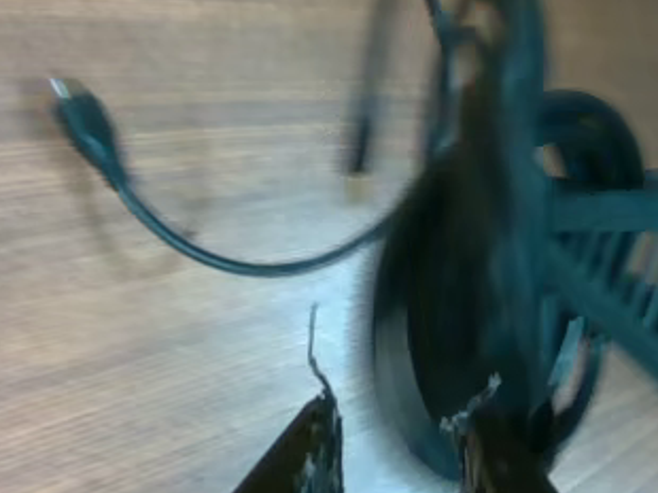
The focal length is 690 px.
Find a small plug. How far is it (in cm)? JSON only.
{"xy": [79, 111], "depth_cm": 29.7}
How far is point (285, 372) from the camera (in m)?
0.349
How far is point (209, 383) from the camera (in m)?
0.322
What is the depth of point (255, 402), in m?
0.336
